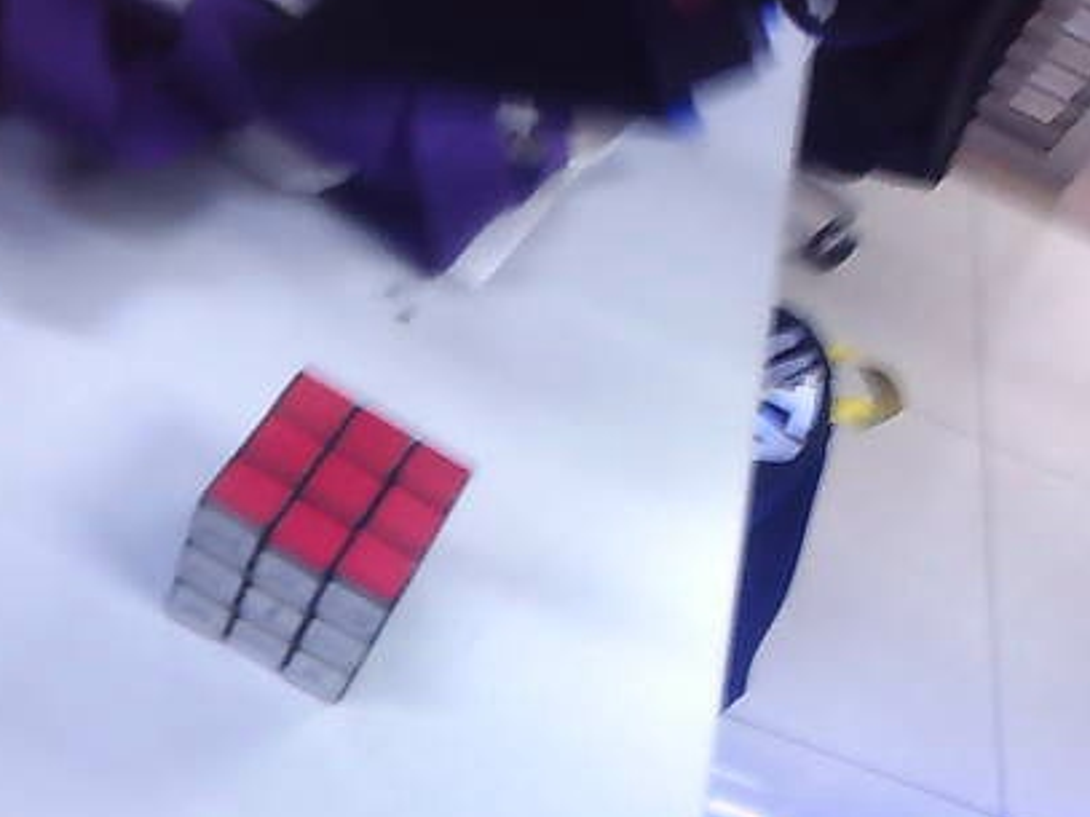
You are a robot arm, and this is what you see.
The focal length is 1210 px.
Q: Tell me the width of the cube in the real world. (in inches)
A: 2.2 inches
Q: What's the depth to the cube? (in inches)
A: 12.6 inches
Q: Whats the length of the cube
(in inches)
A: 3.2 inches
